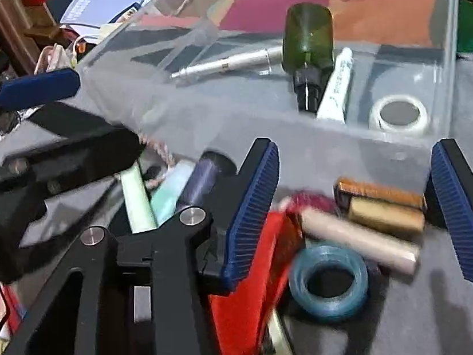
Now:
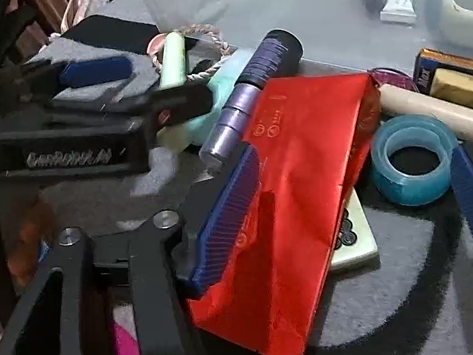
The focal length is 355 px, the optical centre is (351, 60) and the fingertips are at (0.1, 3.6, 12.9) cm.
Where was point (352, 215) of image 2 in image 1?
[272, 334]
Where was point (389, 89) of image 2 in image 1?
[311, 214]
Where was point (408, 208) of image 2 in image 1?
[324, 323]
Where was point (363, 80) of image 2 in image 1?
[279, 220]
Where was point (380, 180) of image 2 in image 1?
[297, 305]
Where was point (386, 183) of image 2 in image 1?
[302, 307]
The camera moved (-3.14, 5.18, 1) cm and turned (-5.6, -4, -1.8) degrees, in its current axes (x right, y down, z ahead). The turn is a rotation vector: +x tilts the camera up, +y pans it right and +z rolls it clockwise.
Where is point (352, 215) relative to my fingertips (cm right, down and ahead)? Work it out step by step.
In image 1: (272, 334)
Lens distortion: too large to triangulate
Depth by eye: about 12.8 cm
Right of the camera: about 0.0 cm
Down from the camera: about 6.0 cm
Offset = (right, down, depth) - fingertips = (0.0, 6.0, 12.8) - (0.1, 3.6, 12.9) = (-0.1, 2.4, -0.1) cm
Would the fingertips close on that exact spot? no
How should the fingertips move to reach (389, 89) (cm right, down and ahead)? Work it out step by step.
In image 1: (311, 214)
Lens distortion: too large to triangulate
Depth by eye: about 17.8 cm
Right of the camera = (x - centre x) * depth / focal length = (389 - 351) * 17.8 / 355 = 1.9 cm
Down from the camera = (y - centre y) * depth / focal length = (89 - 60) * 17.8 / 355 = 1.5 cm
Offset = (right, down, depth) - fingertips = (1.9, 1.5, 17.8) - (0.1, 3.6, 12.9) = (1.8, -2.1, 4.9) cm
Would the fingertips close on that exact spot? no
